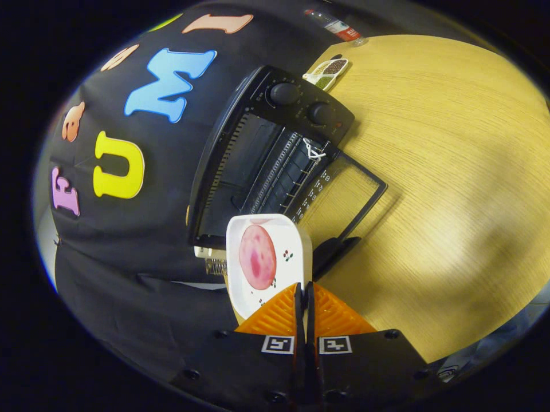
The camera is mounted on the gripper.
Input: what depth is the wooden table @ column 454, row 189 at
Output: 13 cm
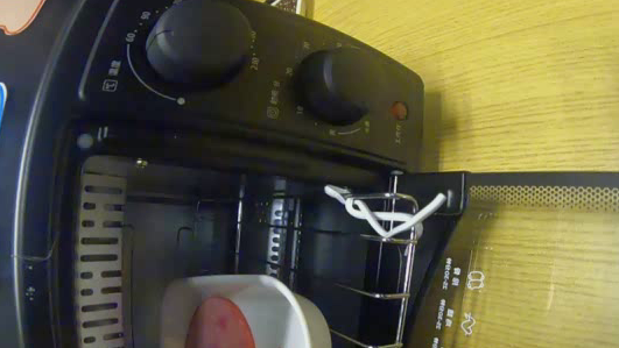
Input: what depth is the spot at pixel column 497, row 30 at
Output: 19 cm
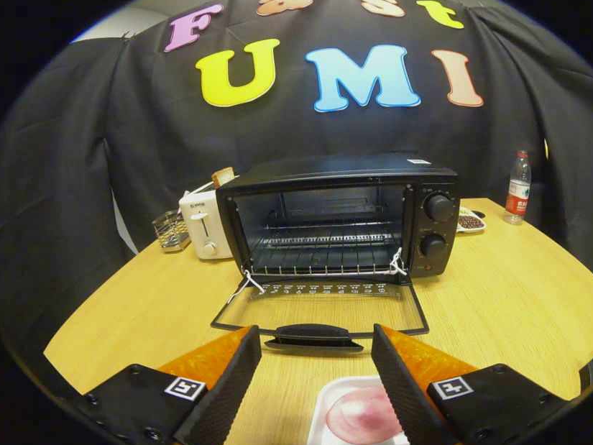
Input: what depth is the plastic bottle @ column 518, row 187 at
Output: 38 cm
